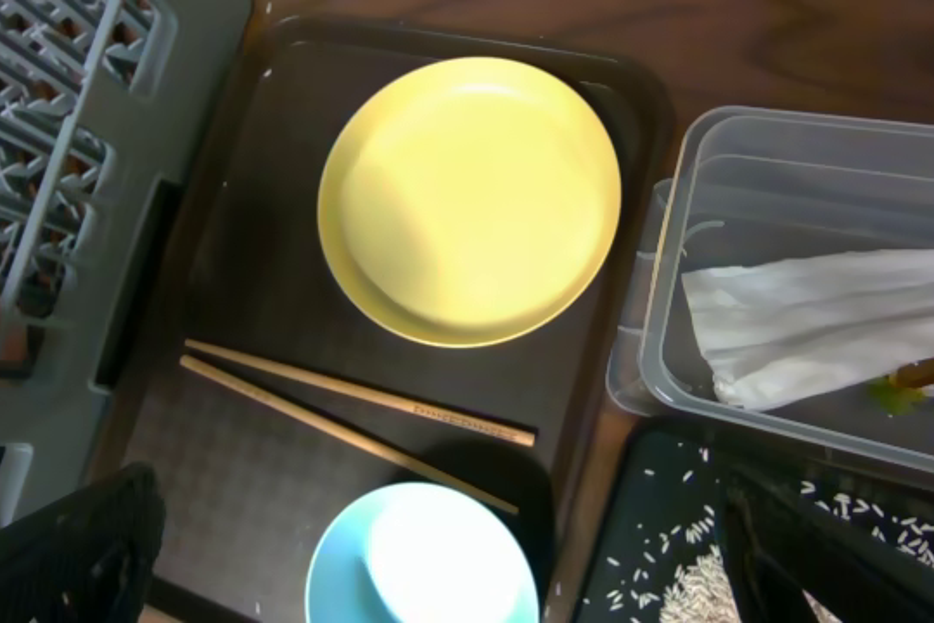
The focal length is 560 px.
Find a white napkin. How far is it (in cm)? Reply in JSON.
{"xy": [812, 326], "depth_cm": 28.9}
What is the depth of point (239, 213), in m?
0.395
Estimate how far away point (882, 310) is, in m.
0.282
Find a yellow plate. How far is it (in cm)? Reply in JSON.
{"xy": [469, 191], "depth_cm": 36.2}
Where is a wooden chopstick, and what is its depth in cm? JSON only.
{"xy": [509, 433], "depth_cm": 32.9}
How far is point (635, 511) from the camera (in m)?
0.310
